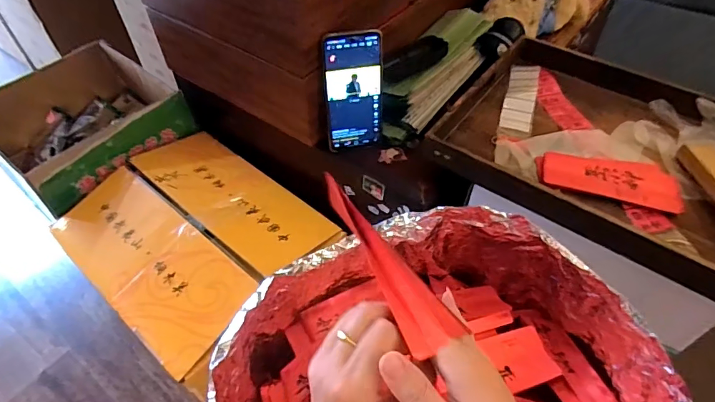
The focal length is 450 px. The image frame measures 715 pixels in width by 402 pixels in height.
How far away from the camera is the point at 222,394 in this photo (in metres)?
0.40

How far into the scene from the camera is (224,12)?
0.61 m

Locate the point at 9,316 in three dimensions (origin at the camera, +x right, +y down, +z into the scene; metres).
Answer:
(-0.752, 0.250, 0.974)

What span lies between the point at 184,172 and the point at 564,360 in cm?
62.6

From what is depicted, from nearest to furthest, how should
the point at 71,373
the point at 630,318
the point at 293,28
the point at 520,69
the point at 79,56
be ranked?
the point at 630,318 < the point at 293,28 < the point at 520,69 < the point at 71,373 < the point at 79,56

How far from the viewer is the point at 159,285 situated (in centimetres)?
62.0

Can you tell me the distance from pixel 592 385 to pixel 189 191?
2.002 ft

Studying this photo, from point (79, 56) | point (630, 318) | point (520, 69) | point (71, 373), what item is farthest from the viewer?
point (79, 56)

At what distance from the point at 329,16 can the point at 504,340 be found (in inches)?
16.97

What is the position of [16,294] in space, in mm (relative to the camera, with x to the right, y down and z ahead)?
(-755, 207, 998)

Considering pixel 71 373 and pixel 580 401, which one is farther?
pixel 71 373

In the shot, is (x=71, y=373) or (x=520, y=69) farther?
(x=71, y=373)

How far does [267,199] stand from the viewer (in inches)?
28.49

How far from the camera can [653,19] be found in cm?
153.8

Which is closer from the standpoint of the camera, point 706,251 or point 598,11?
point 706,251

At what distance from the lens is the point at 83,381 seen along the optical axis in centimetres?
85.8

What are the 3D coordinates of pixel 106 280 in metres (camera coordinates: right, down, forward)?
(-0.359, 0.113, 0.644)

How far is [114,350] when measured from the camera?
0.89m

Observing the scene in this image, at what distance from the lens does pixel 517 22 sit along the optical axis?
777mm

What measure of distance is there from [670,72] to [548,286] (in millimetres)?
1448

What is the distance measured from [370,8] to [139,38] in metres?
0.77

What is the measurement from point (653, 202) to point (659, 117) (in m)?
0.18

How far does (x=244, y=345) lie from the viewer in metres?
0.44
